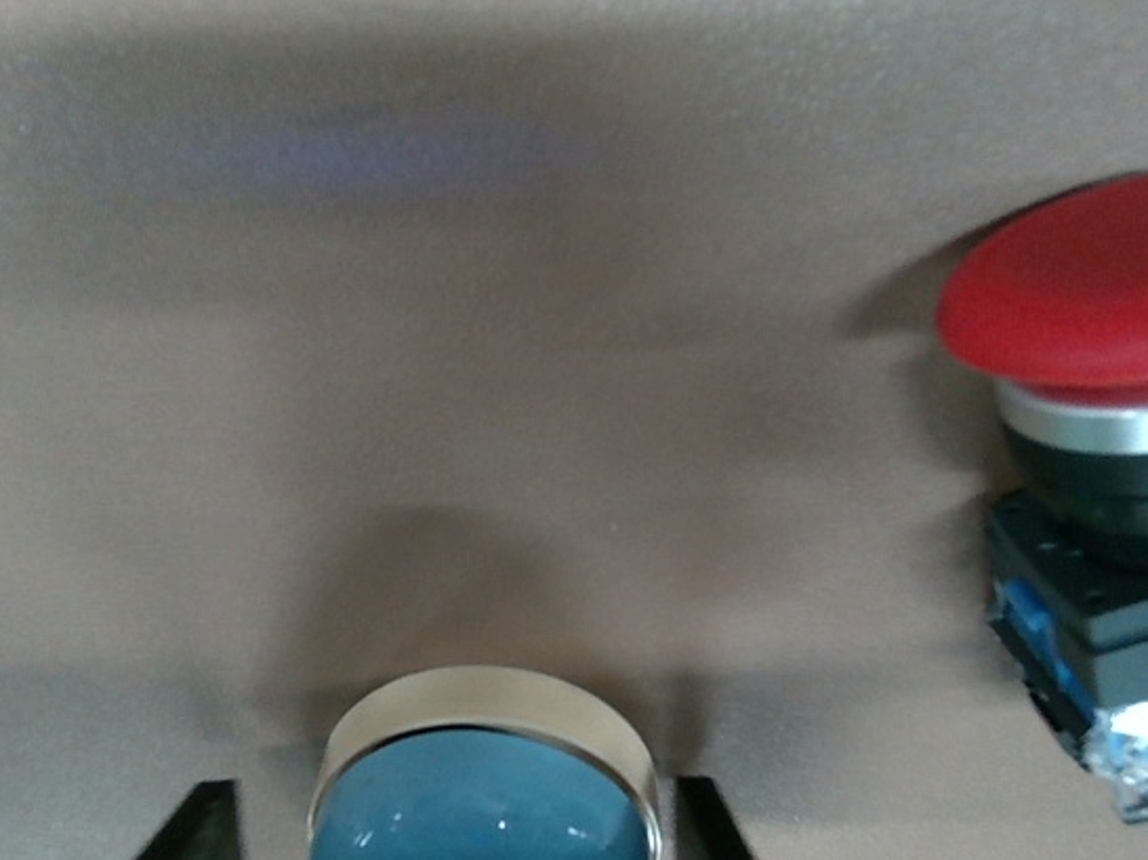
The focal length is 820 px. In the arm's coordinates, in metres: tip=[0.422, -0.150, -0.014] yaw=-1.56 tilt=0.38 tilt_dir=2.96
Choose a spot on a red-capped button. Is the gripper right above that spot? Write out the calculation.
Red-capped button: at (1062, 301)
Where the gripper would land: (455, 799)
Offset right in the picture ≈ 0.070 m
Offset up in the picture ≈ 0.109 m
Picture right, in the arm's axes = (cos(yaw), sin(yaw)) = (cos(-1.56), sin(-1.56)) = (0.011, -1.000)
Picture up, in the arm's axes = (-sin(yaw), cos(yaw)) = (1.000, 0.011)
Move = offset right × picture right + offset up × picture up = 0.070 × (0.011, -1.000) + 0.109 × (1.000, 0.011) = (0.110, -0.069) m
New position = tip + move = (0.422, -0.150) + (0.110, -0.069) = (0.532, -0.219) m
Length of the move = √(0.110² + (-0.069)²) = 0.130 m
Lined up (within 0.02 m)? 0.130 ≥ 0.02, so no
